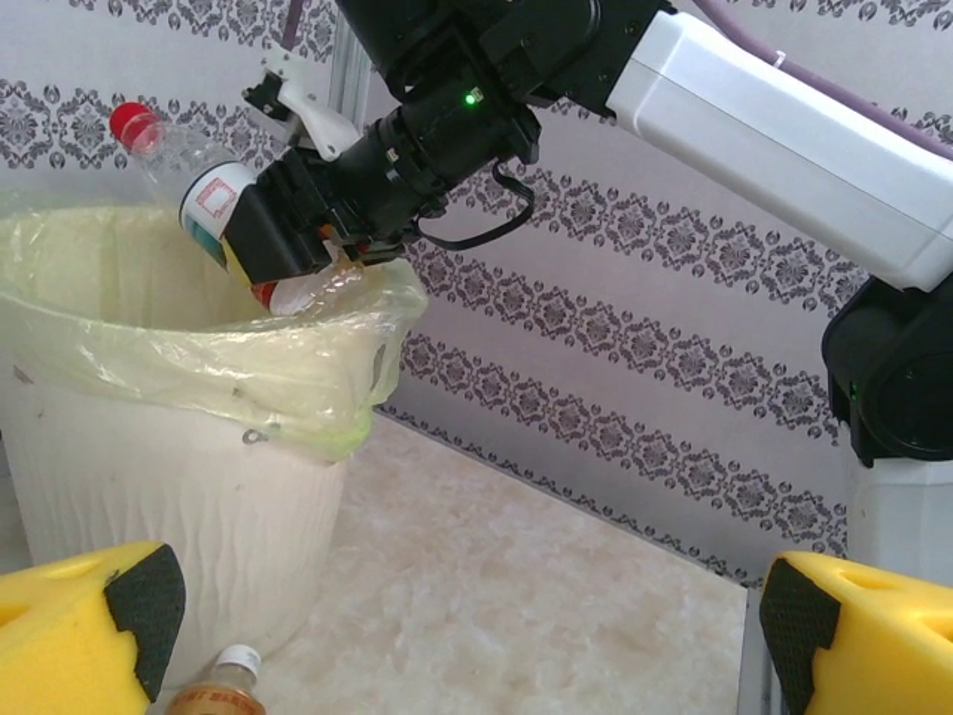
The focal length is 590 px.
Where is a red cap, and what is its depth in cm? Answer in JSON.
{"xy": [121, 118], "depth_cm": 41.8}
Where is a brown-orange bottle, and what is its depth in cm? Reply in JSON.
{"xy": [224, 693], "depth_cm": 36.8}
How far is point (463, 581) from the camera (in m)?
0.581
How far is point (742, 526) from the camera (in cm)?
71.3
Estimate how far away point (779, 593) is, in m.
0.090
